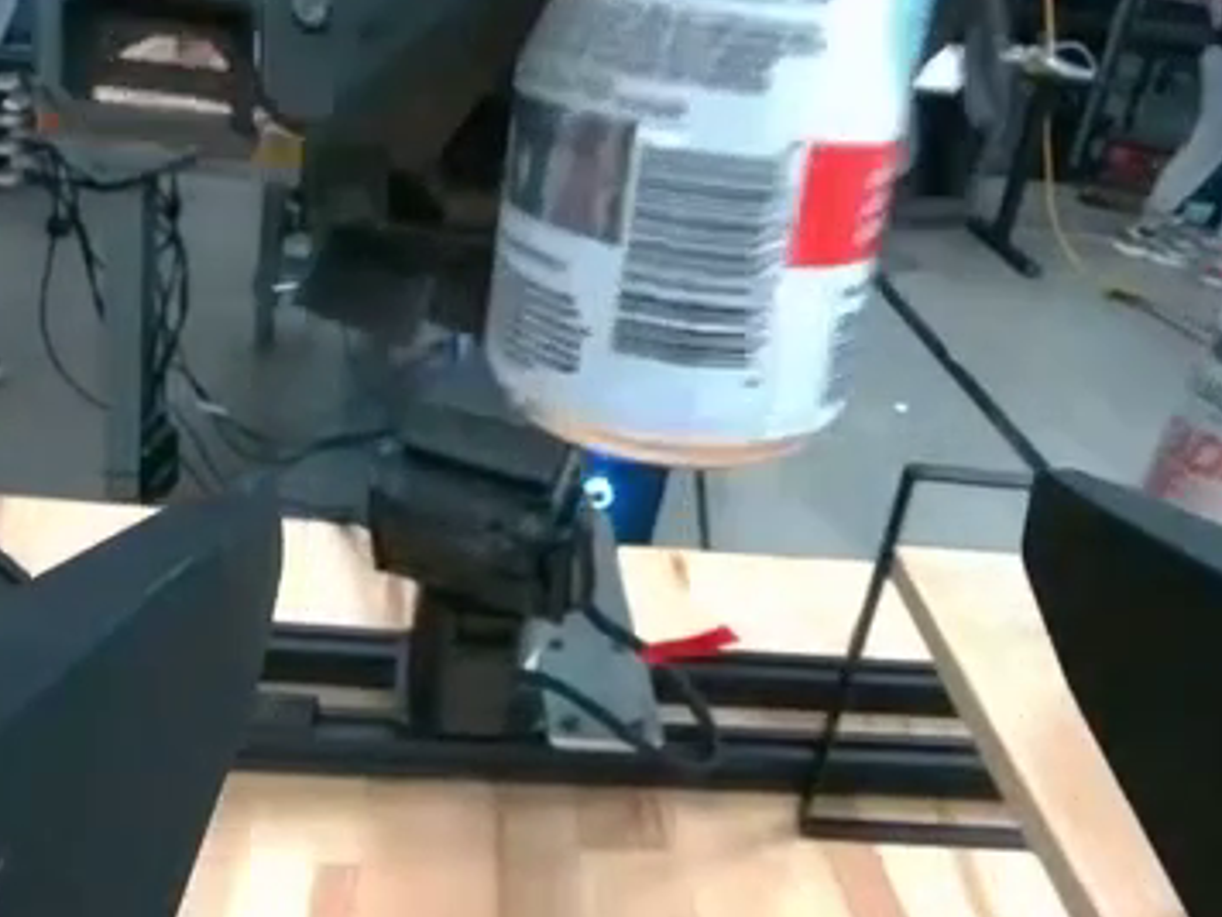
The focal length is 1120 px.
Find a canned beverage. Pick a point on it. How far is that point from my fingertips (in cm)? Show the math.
Where the fingertips would meet: pixel (681, 526), depth ≈ 10.9 cm
Canned beverage: pixel (722, 56), depth ≈ 13.8 cm
Forward = object depth - fingertip depth = 13.8 - 10.9 = 2.9 cm
Right of the fingertips ≈ 0.8 cm
Down from the fingertips ≈ -5.3 cm
Total distance = √(forward² + right² + down²) = √(2.9² + 0.8² + (-5.3)²) = 6.1 cm
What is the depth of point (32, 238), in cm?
290.1
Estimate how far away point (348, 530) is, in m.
0.630
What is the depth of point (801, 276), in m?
0.150
